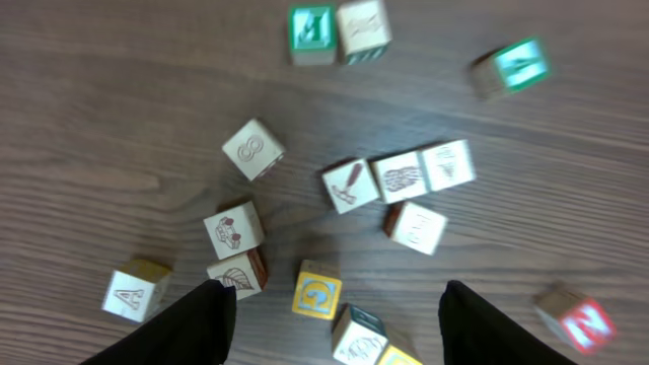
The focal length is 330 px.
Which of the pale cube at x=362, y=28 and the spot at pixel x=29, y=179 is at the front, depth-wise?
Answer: The pale cube at x=362, y=28
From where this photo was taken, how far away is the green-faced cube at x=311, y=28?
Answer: 8.6 inches
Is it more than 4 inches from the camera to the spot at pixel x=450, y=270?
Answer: Yes
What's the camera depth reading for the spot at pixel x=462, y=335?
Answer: 3.1 inches
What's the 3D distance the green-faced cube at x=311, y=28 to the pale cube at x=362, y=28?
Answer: 1.3 inches
